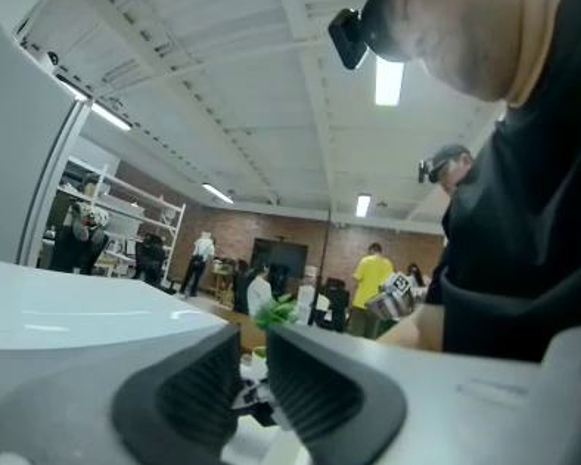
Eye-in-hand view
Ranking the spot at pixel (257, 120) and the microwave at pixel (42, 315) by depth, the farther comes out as the spot at pixel (257, 120).
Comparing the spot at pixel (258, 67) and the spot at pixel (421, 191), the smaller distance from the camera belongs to the spot at pixel (258, 67).
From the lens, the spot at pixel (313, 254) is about 4.45 metres away.
